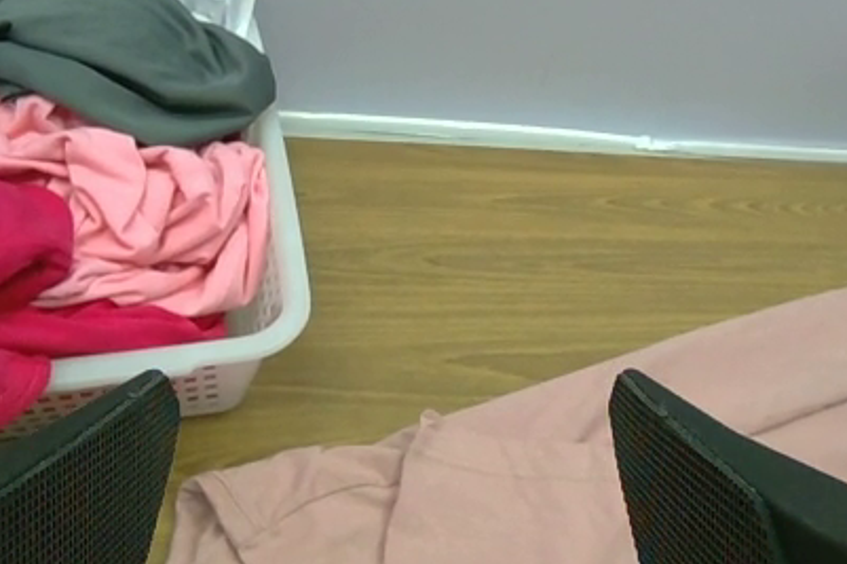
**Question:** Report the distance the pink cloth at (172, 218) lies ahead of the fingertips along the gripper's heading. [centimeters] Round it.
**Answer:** I'd say 24 centimeters.

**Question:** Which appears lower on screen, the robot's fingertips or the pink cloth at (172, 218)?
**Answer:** The robot's fingertips are lower in the 2D image.

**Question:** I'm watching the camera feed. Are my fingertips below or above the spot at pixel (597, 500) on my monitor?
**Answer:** The fingertips appear above the spot at pixel (597, 500) in the photo.

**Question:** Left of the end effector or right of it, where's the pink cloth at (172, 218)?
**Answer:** Should be left.

